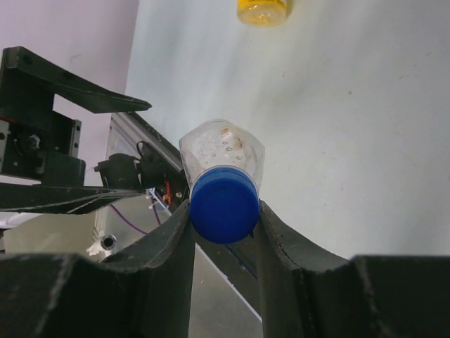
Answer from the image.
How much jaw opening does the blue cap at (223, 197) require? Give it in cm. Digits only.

2.9

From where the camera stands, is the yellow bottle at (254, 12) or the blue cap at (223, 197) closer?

blue cap

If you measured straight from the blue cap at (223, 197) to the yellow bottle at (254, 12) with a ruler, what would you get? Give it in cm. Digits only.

34.2

